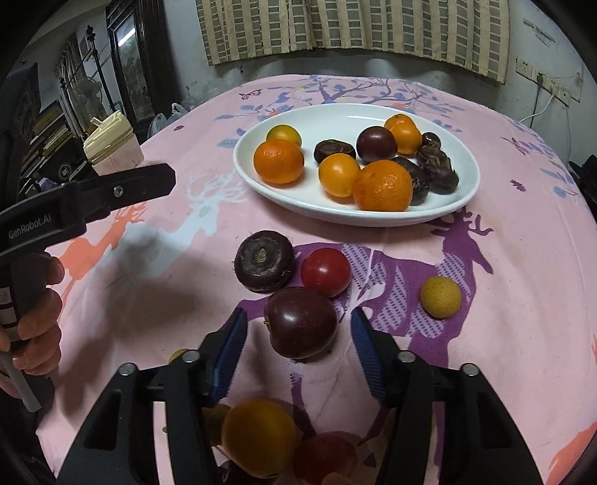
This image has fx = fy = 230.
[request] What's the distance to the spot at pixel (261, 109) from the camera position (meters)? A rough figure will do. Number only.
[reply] 0.37
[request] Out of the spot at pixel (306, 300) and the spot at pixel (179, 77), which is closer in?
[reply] spot at pixel (306, 300)
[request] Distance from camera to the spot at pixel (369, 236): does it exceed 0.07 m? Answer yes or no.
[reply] yes
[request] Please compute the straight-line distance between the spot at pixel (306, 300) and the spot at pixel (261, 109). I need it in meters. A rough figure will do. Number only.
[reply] 0.40
